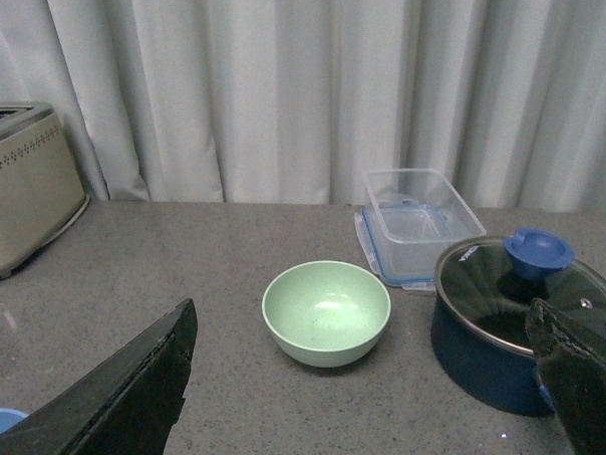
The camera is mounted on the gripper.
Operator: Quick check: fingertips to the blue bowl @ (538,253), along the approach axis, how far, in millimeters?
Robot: Only counting the approach direction, the blue bowl @ (538,253) is forward of the fingertip plane by 224 mm.
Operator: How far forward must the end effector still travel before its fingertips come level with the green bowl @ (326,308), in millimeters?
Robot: The remaining forward travel before the fingers are even with the green bowl @ (326,308) is 287 mm.
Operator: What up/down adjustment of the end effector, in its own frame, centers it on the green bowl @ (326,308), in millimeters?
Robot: The up/down offset of the green bowl @ (326,308) from the tool axis, in gripper coordinates, is 265 mm down.
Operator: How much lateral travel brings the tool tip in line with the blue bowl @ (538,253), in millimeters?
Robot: Laterally, the blue bowl @ (538,253) lies away from the gripper tips by 190 mm right.
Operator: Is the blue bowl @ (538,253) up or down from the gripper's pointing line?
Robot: To aim directly at the blue bowl @ (538,253), the end effector must shift, in its own frame, down.
